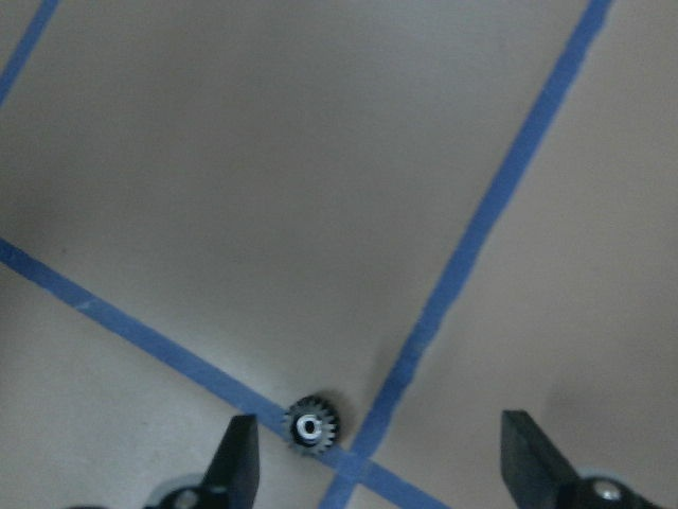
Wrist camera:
1. camera to the small black toothed bearing gear located at (311, 419) distance pls
Report lengths in mm. Tell me briefly.
It's roughly 193 mm from the lens.
2. What width must the gripper clear to close on the small black toothed bearing gear located at (311, 419) (mm)? Tell me briefly.
I'd put it at 22 mm.
